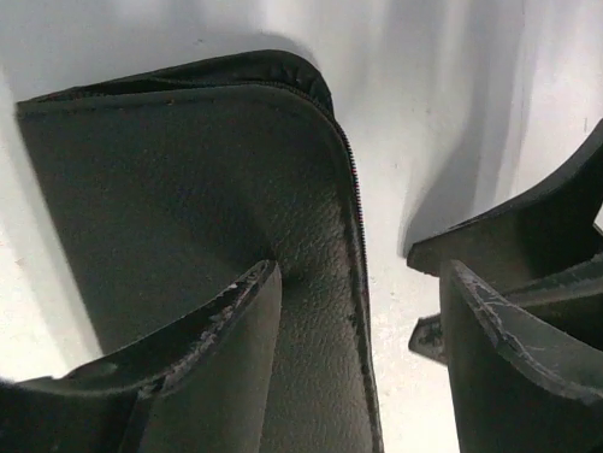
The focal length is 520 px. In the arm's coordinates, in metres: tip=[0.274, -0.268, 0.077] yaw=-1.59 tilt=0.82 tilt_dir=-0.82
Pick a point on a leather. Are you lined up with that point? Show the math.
Leather: pixel (196, 170)
Spot straight below the gripper: (310, 244)
Error right in the picture ≈ -0.029 m
Error up in the picture ≈ 0.026 m
Picture right, in the arm's axes = (cos(yaw), sin(yaw)) = (cos(-1.59), sin(-1.59)) = (-0.019, -1.000)
Picture up, in the arm's axes = (-sin(yaw), cos(yaw)) = (1.000, -0.019)
Move = error right × picture right + error up × picture up = -0.029 × (-0.019, -1.000) + 0.026 × (1.000, -0.019) = (0.027, 0.029) m
Goal = tip + move = (0.274, -0.268) + (0.027, 0.029) = (0.301, -0.239) m
Length of the move = √(0.027² + 0.029²) = 0.040 m
Lined up (within 0.02 m)? 0.040 ≥ 0.02, so no
